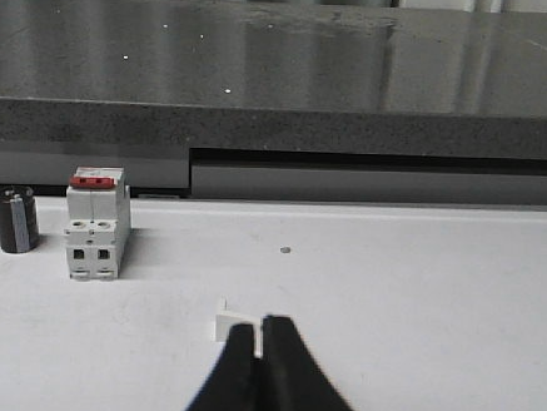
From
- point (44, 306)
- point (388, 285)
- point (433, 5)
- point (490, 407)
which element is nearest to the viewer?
point (490, 407)

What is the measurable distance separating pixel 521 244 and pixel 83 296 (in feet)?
1.211

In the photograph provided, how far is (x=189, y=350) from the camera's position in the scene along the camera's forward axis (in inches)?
15.56

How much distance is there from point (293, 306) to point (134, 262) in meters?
0.131

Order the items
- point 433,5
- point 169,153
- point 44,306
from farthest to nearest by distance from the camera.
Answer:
point 433,5 → point 169,153 → point 44,306

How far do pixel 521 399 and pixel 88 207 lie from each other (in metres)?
0.313

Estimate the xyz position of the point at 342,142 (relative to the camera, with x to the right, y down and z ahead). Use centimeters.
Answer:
(6.4, -5.9, 57.4)

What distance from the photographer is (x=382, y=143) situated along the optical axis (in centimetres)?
57.7

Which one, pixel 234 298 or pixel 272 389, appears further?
pixel 234 298

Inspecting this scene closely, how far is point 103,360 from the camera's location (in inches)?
15.00

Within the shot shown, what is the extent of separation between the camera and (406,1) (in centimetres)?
111.5

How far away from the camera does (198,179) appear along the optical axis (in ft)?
1.917

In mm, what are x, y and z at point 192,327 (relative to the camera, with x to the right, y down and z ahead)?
(-55, 82, 415)

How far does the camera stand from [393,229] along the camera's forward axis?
1.820 feet

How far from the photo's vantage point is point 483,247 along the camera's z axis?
53.8 cm

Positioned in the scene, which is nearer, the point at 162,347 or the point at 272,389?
the point at 272,389

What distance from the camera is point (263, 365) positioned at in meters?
0.095

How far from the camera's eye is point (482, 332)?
0.432m

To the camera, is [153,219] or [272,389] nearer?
[272,389]

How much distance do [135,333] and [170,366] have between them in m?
0.040

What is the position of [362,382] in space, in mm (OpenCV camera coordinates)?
(54, 108, 379)

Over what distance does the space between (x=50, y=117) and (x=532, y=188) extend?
46.2cm

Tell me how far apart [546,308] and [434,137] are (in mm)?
187
